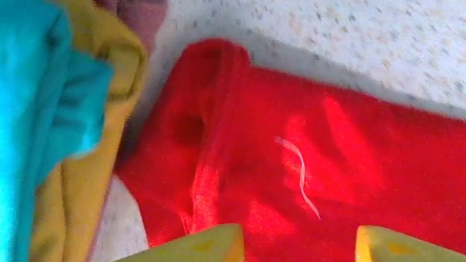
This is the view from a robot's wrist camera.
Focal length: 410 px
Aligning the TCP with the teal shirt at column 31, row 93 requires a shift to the left.
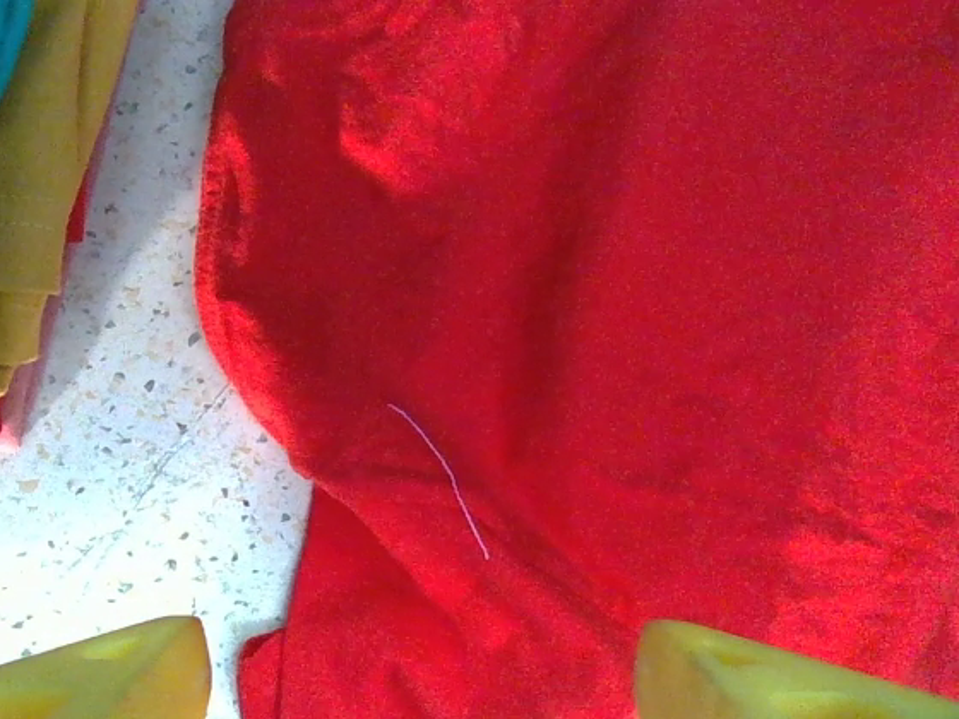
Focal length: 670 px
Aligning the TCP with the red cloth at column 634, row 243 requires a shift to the right.
